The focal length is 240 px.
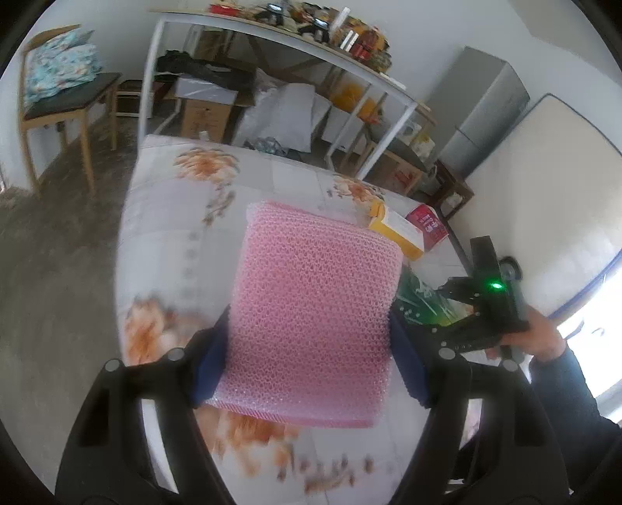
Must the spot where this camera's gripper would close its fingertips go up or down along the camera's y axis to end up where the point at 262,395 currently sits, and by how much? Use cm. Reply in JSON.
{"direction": "down", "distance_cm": 2.7}

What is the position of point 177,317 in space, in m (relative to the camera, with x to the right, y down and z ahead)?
(-0.133, 0.067, 0.201)

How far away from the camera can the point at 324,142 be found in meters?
1.72

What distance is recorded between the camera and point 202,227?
0.28m

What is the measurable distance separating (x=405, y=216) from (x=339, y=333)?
18.02 inches

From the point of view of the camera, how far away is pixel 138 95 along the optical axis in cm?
93.3

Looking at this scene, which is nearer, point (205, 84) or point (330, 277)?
point (330, 277)

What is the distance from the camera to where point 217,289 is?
24.0cm

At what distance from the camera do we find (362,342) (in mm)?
96

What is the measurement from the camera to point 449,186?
148.3cm

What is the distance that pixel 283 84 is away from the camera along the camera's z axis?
1.19m

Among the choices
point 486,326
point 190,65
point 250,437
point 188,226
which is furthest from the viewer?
point 190,65

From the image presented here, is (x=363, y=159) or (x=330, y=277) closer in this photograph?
(x=330, y=277)

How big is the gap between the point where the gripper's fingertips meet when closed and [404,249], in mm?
345

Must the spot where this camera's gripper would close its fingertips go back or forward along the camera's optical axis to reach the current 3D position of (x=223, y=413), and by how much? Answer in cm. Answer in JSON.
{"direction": "forward", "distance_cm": 2.5}

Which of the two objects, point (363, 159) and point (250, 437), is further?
point (363, 159)

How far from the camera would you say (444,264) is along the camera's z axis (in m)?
0.49

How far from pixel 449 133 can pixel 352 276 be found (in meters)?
2.18

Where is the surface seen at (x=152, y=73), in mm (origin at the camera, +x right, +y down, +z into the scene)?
(-659, -727, 614)

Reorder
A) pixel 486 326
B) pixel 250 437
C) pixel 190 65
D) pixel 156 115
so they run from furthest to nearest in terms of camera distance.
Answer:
1. pixel 156 115
2. pixel 190 65
3. pixel 486 326
4. pixel 250 437

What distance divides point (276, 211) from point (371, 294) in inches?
2.26

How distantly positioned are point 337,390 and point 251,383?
1.43 inches

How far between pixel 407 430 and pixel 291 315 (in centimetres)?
25.1

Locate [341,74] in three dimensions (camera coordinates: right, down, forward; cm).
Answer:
(20.5, -122.2, 133.8)

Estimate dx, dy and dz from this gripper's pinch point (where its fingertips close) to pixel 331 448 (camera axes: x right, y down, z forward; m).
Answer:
(0.018, 0.157, 0.040)

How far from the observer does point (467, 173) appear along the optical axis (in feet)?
5.98

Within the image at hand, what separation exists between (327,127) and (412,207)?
1305mm
